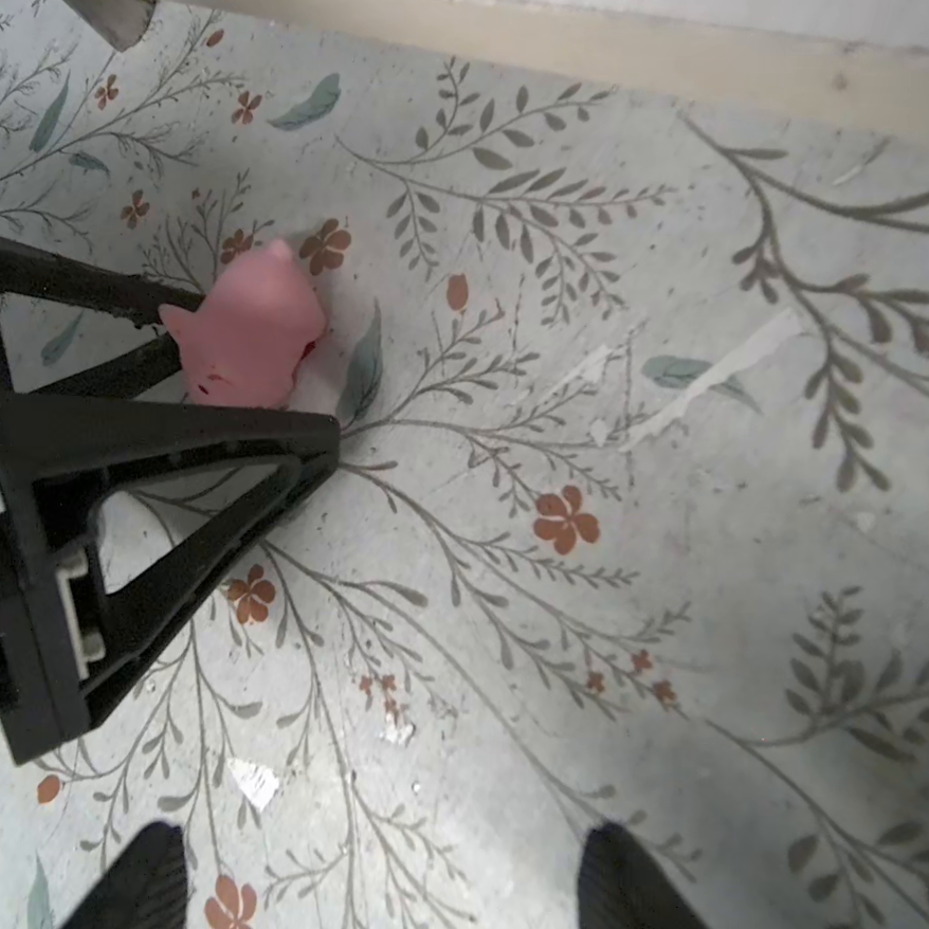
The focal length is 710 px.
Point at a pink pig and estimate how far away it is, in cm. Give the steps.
Position in the image: (254, 327)
Edge pixels: (182, 368), (318, 300)
Size in pixels = √((318 - 182)² + (368 - 300)²) = 152 px
Physical size ≈ 4.0 cm
Depth = focal length × physical size / size in pixels = 710 × 4.0 / 152 = 18.7 cm
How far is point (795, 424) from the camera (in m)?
0.138
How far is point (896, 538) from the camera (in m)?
0.126
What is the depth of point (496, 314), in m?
0.176
